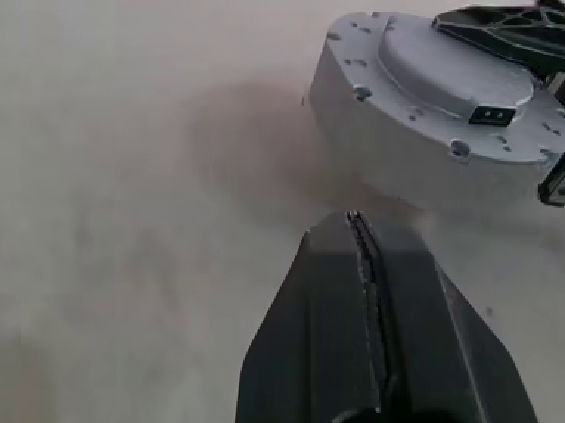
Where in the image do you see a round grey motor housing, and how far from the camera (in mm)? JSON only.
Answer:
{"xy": [421, 111], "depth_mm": 173}

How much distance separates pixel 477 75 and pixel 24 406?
6.22 inches

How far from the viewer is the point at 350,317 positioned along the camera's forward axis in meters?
0.066

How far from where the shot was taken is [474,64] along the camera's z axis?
191 mm

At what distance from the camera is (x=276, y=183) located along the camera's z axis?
8.32 inches

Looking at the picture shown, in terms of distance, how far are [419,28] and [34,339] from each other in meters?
0.156

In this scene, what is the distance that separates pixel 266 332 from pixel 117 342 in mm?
87

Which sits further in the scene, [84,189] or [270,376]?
[84,189]

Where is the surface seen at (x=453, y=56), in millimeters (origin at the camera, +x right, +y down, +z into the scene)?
(58, -52, 190)

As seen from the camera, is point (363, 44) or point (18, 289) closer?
point (18, 289)

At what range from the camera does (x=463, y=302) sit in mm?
70

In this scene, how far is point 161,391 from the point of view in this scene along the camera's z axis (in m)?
0.141

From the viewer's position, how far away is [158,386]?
0.463ft

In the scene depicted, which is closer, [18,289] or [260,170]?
[18,289]

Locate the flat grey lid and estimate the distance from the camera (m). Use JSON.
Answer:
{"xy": [449, 77], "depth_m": 0.177}

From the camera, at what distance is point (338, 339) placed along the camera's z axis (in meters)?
0.063

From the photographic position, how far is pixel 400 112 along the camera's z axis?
6.66 inches

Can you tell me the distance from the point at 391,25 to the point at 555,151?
6.9 cm

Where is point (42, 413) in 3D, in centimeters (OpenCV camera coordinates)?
(-5.2, 4.3, 12.7)
